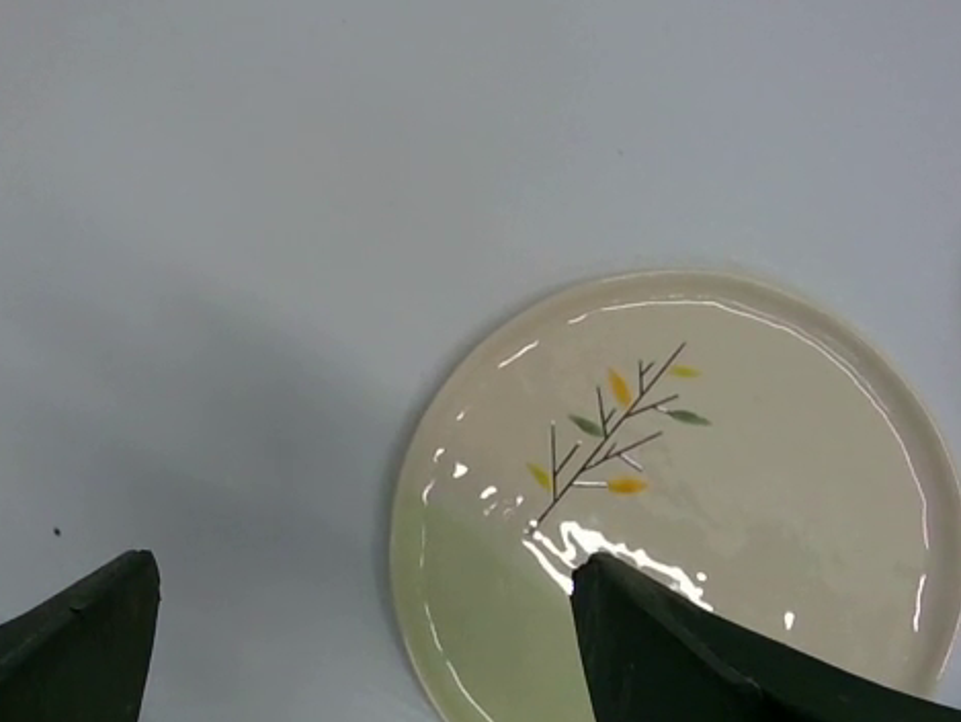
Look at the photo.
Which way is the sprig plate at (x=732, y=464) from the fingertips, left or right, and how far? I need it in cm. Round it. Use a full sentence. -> Measured sideways from the fingers, the position of the sprig plate is 14 cm to the right.
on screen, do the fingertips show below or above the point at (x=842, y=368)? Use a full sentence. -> The fingertips appear below the point at (x=842, y=368) in the photo.
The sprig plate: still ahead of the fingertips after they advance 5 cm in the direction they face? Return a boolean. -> True
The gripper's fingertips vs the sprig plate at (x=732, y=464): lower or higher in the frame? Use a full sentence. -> The gripper's fingertips are lower in the frame.
